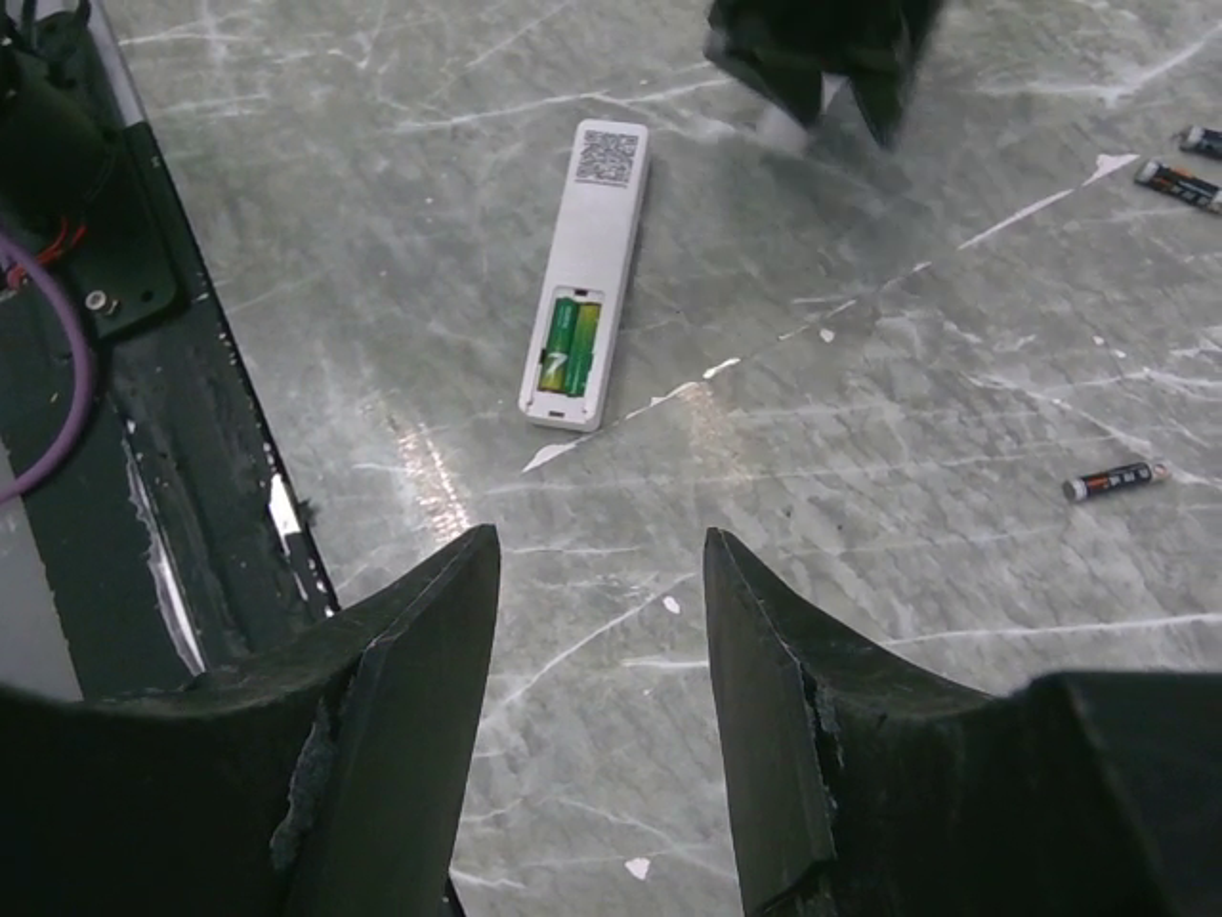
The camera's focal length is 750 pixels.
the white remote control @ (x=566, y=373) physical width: 37mm
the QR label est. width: 25mm
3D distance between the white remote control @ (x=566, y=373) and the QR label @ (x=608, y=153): 109mm
